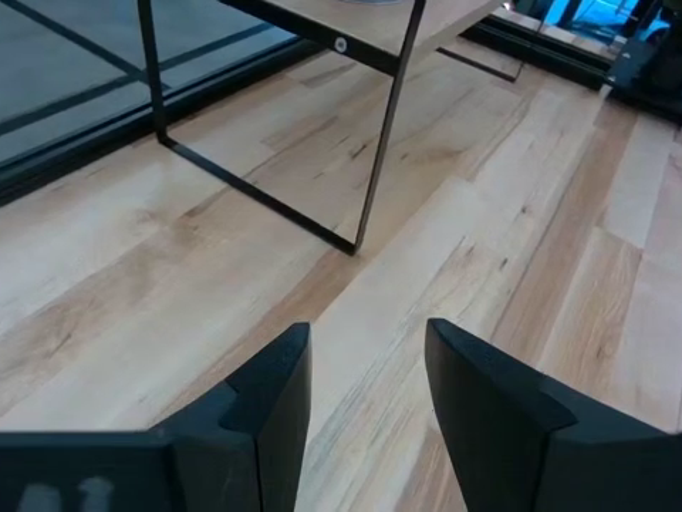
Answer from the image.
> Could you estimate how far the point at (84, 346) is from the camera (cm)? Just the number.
25.7
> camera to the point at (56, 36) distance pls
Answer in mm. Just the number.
2163
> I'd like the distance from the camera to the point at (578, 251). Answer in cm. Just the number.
39.2
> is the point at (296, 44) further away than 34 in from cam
no
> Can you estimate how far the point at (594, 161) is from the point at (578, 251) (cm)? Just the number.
15.7
